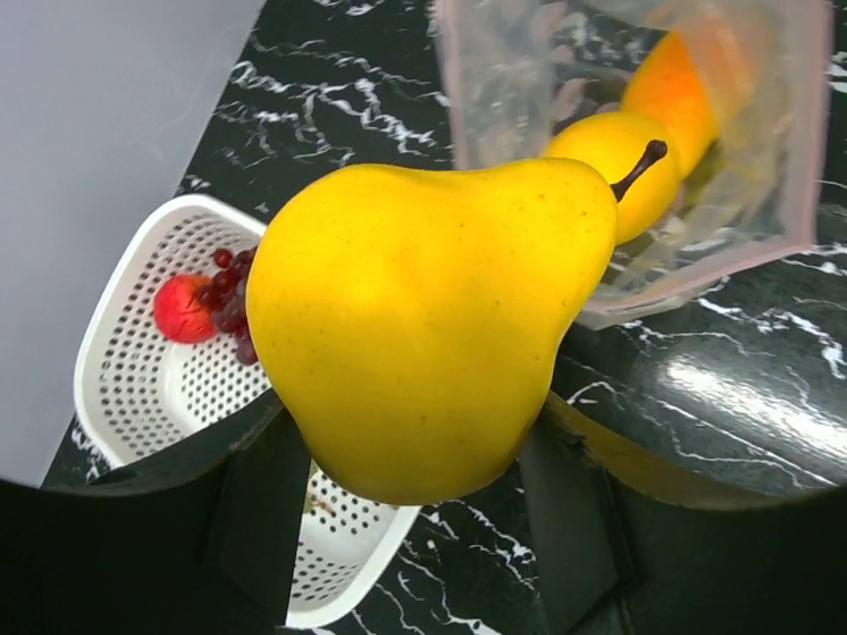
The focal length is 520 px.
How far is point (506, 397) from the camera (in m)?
0.10
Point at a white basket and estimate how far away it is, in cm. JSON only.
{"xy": [148, 390], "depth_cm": 51.9}
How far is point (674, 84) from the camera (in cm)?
28.3
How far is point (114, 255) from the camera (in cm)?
56.7
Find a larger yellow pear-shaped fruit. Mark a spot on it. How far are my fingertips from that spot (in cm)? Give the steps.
Where the fingertips would meet: pixel (418, 389), depth: about 14.9 cm
Larger yellow pear-shaped fruit: pixel (416, 296), depth: about 9.5 cm
Ahead = object depth - fingertip depth = 9.5 - 14.9 = -5.4 cm
Right of the fingertips: about 0.0 cm
Down from the fingertips: about -2.4 cm
Distance = sqrt(ahead^2 + right^2 + down^2) = sqrt((-5.4)^2 + 0.0^2 + (-2.4)^2) = 5.9 cm
